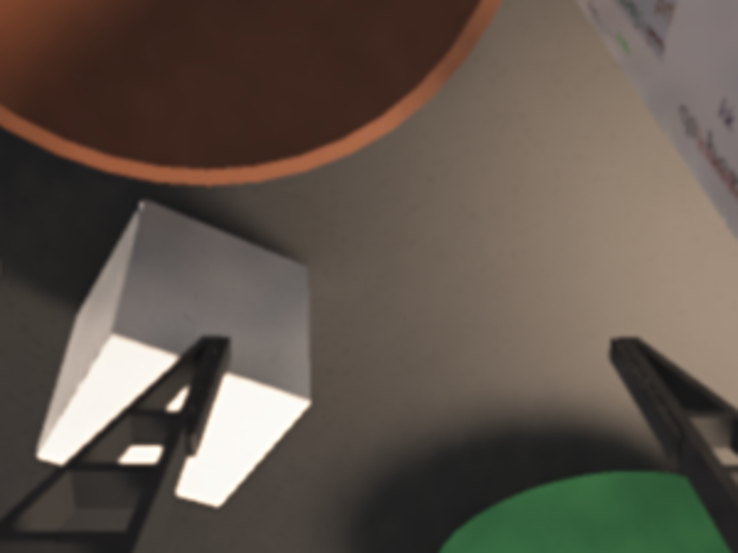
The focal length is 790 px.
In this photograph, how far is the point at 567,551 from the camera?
242mm

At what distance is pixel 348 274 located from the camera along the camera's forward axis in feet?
0.627

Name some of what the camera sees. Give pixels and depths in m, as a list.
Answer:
- block [163, 318]: 0.152 m

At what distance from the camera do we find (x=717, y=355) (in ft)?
0.726

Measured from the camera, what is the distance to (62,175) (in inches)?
6.56

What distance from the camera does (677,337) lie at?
0.215 meters

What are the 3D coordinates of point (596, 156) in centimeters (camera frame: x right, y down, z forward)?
(5.0, -2.7, 17.3)

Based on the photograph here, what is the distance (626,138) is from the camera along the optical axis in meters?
0.170

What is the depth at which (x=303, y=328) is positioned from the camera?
17.3cm

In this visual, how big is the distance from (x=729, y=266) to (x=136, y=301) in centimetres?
14.3

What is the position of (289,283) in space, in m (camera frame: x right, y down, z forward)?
(-0.018, 0.001, 0.180)

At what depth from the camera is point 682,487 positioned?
257mm
